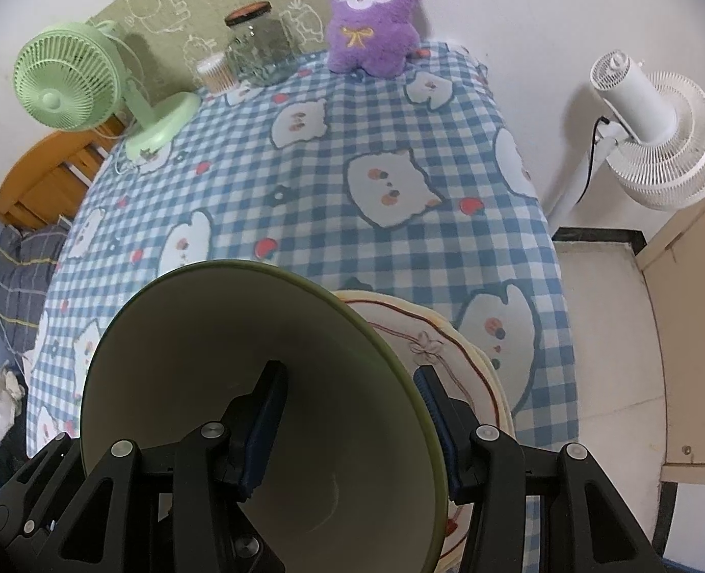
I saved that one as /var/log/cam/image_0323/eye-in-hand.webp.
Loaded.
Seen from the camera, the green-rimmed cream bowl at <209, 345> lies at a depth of 0.111 m.
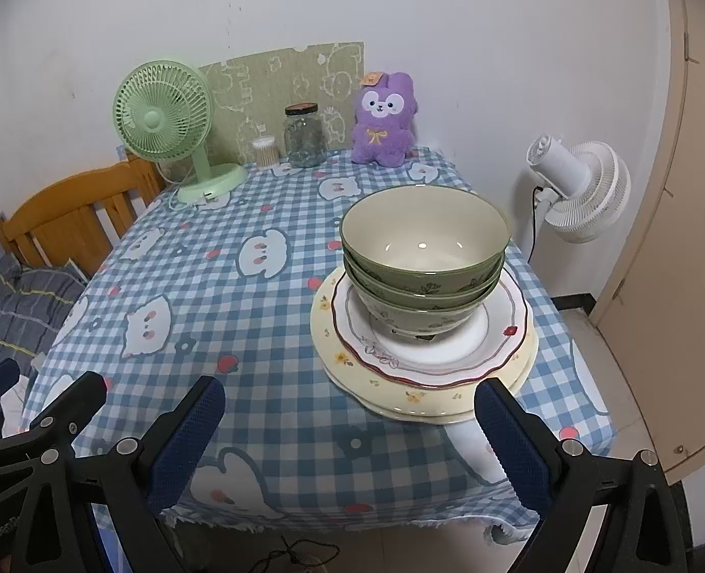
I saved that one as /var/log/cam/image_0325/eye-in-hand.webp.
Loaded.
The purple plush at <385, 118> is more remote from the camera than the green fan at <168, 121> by 0.149 m.
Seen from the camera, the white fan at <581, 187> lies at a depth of 0.578 m.
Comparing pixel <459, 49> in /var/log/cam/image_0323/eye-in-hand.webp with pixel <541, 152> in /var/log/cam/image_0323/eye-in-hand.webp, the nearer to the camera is pixel <459, 49> in /var/log/cam/image_0323/eye-in-hand.webp.
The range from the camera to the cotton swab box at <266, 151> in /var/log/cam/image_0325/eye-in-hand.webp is 0.642 m.
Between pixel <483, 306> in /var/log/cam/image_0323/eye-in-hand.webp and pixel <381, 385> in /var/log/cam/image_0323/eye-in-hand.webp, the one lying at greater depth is pixel <483, 306> in /var/log/cam/image_0323/eye-in-hand.webp.
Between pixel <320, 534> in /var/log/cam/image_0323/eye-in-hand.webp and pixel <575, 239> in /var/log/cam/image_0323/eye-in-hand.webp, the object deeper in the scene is pixel <575, 239> in /var/log/cam/image_0323/eye-in-hand.webp.
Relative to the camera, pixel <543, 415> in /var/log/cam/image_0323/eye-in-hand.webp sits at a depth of 0.186 m.
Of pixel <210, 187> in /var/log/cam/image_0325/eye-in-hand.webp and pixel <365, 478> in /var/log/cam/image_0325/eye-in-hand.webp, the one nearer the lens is pixel <365, 478> in /var/log/cam/image_0325/eye-in-hand.webp.
